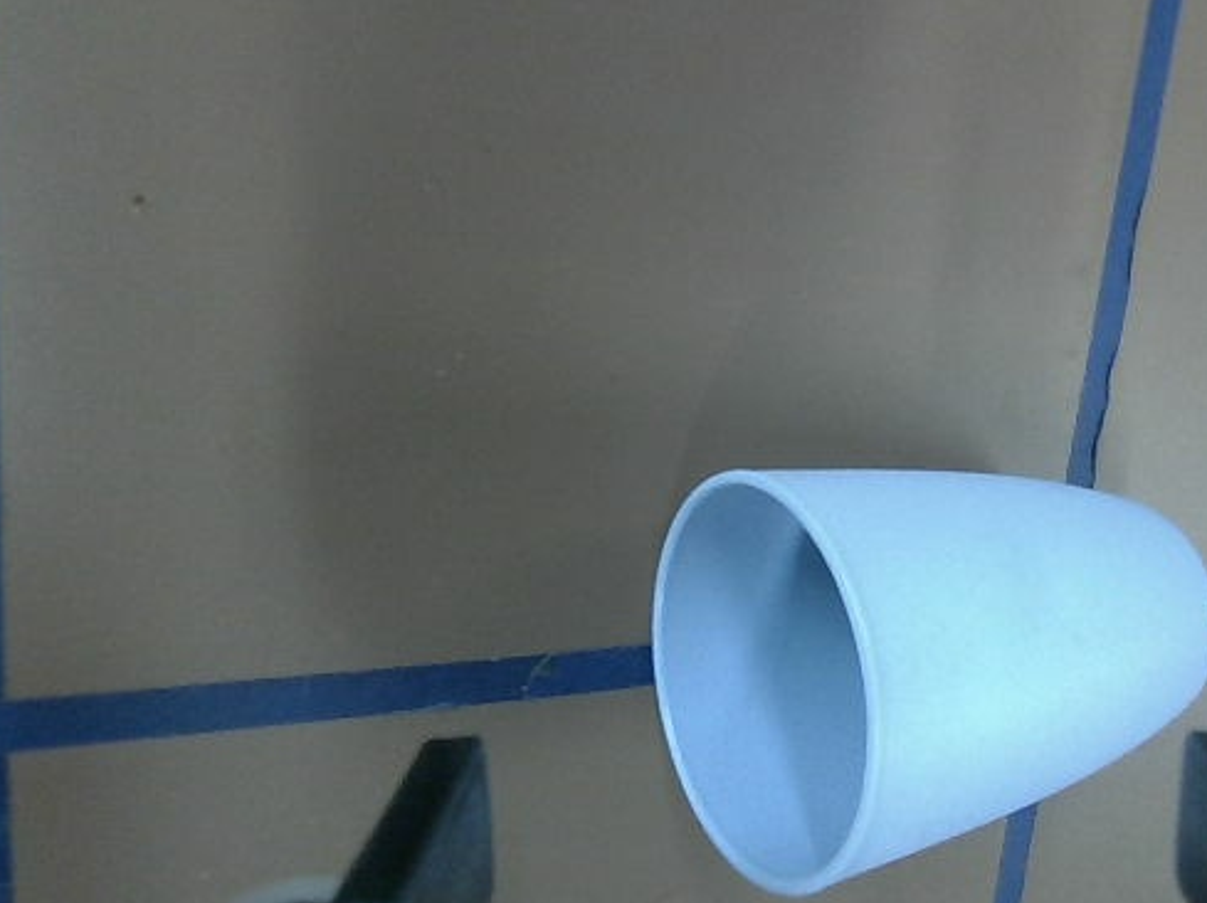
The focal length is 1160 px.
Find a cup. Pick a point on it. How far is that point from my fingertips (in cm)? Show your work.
Where the fingertips would meet: at (831, 764), depth ≈ 15.9 cm
Cup: at (902, 655), depth ≈ 17.8 cm
Forward = object depth - fingertip depth = 17.8 - 15.9 = 1.9 cm
Right of the fingertips ≈ 1.2 cm
Down from the fingertips ≈ -1.2 cm
Distance = √(forward² + right² + down²) = √(1.9² + 1.2² + (-1.2)²) = 2.5 cm
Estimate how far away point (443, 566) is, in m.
0.196
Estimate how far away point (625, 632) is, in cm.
21.8
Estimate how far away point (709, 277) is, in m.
0.207
